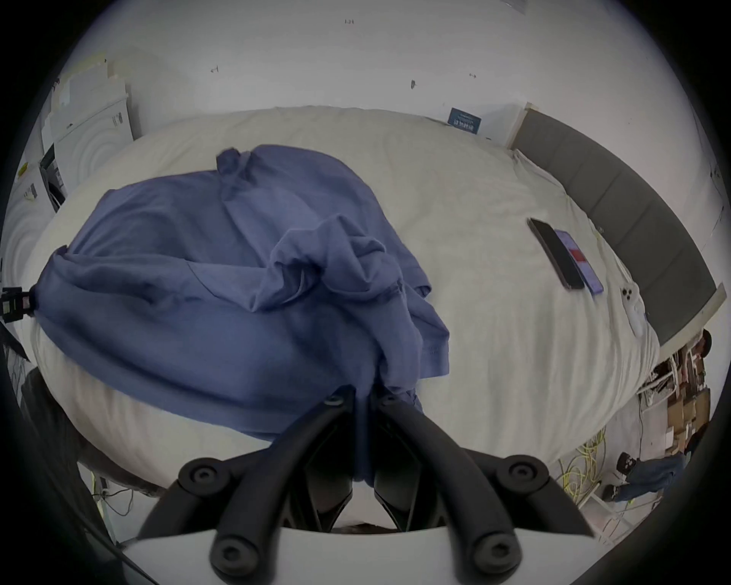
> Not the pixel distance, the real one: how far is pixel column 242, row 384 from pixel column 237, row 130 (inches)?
24.1 in
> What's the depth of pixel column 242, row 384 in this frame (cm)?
12.6 cm
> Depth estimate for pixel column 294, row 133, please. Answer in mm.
386 mm
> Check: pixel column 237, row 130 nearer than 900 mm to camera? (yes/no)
yes
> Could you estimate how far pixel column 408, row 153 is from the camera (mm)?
381 mm
